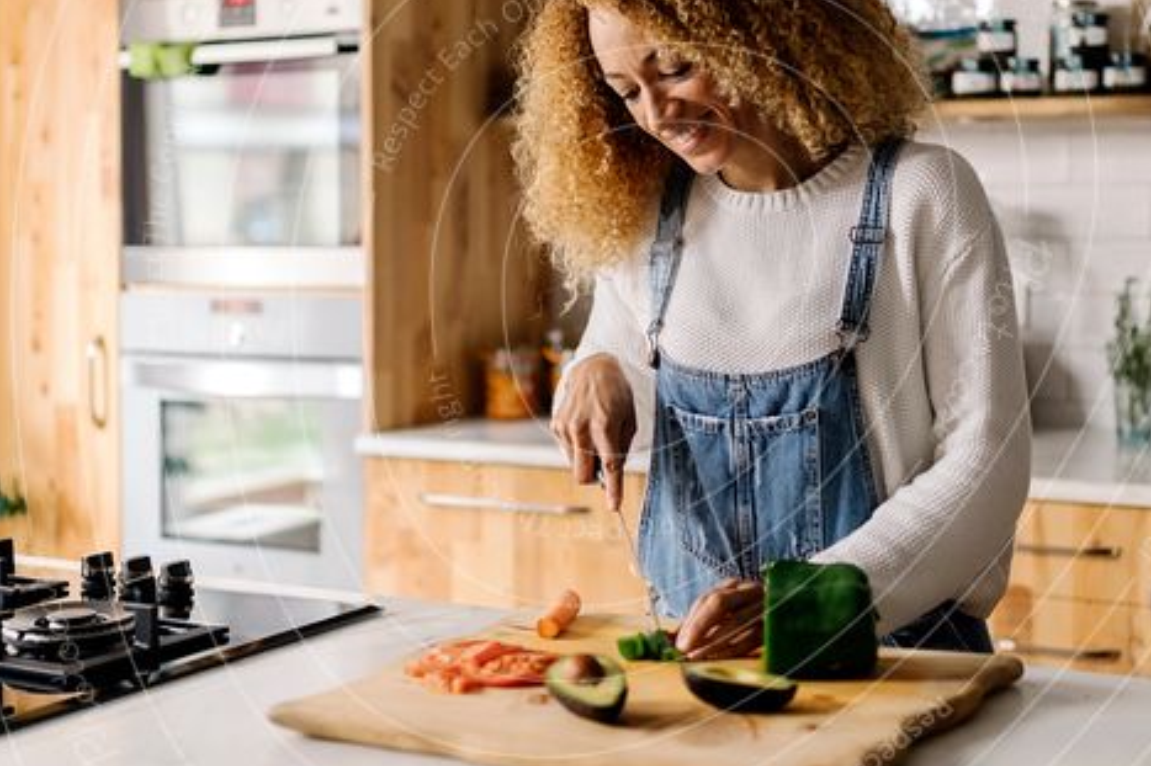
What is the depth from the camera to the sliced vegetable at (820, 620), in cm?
130.3
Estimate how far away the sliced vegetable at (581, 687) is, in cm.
123.7
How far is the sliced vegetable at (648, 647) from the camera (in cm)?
137.0
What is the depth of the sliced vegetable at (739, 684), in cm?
122.9
